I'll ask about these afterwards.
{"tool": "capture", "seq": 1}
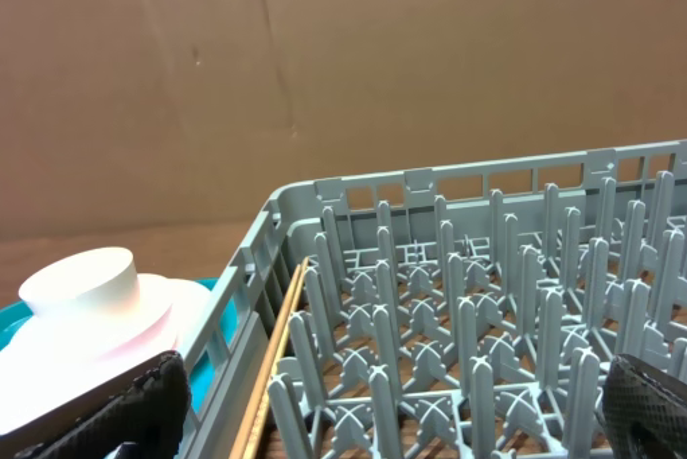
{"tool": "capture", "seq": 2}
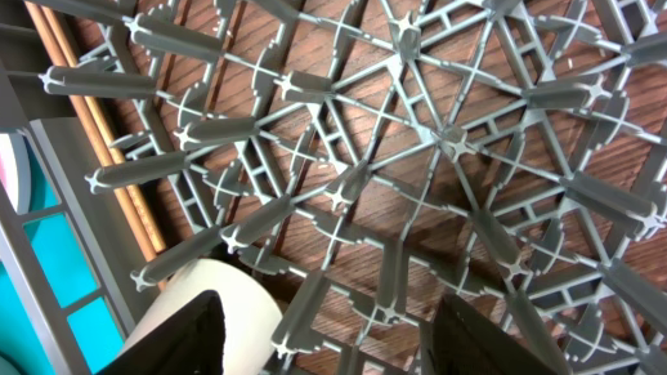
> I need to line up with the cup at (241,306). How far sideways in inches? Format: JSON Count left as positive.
{"left_in": 1.8}
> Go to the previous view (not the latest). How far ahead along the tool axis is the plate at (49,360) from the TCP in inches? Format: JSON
{"answer_in": 6.8}
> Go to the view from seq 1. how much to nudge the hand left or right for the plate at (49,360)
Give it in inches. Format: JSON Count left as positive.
{"left_in": 10.1}
